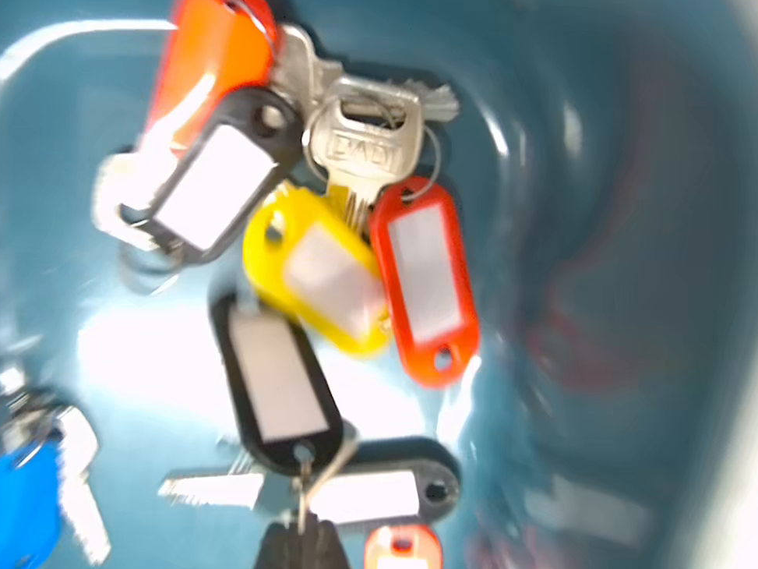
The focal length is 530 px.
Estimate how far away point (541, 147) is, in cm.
12.1
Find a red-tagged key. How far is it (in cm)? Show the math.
Pixel: (415, 220)
Opposite edges: (404, 181), (446, 385)
Size in the image = √((446 − 404)² + (385 − 181)²) = 208 px
Physical size ≈ 4.8 cm
Distance = focal length × physical size ÷ size in the image = 530 × 4.8 ÷ 208 = 12.2 cm
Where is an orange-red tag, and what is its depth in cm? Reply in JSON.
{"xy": [404, 554], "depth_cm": 14.9}
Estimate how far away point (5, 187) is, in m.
0.136
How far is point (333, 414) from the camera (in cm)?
12.4
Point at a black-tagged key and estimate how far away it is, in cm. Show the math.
Pixel: (244, 154)
Opposite edges: (172, 248), (283, 100)
Size in the image = √((283 − 172)² + (248 − 100)²) = 185 px
Physical size ≈ 4.3 cm
Distance = focal length × physical size ÷ size in the image = 530 × 4.3 ÷ 185 = 12.3 cm
